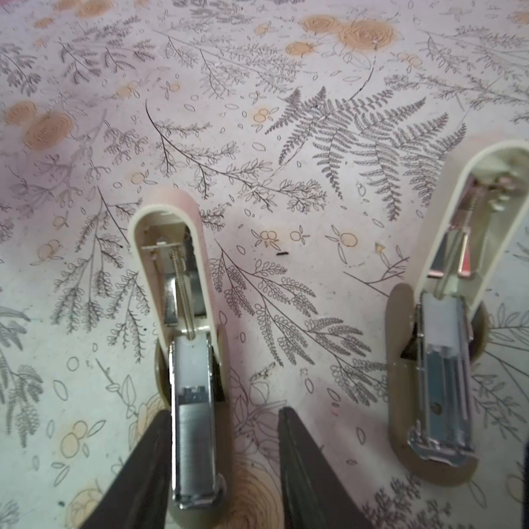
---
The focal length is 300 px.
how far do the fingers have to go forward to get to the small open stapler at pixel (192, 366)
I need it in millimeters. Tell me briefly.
Something like 24 millimeters.
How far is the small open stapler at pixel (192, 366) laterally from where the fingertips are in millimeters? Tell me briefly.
Estimate: 12 millimeters to the left.
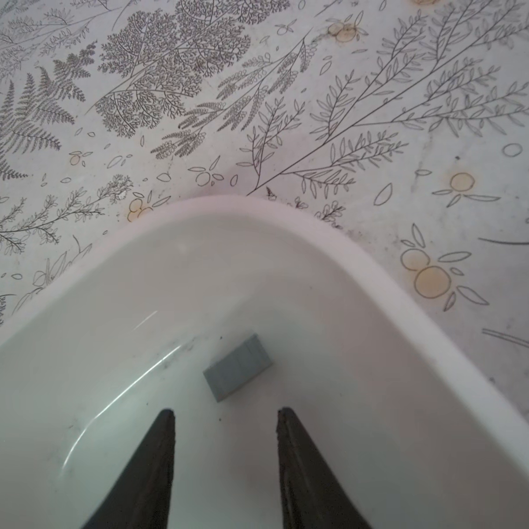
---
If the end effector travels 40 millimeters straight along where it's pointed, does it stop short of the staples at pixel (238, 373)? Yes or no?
no
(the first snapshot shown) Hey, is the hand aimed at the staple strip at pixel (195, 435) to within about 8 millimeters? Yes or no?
no
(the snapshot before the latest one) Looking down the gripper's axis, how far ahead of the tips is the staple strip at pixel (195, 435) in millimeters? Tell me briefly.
Around 7 millimeters forward.
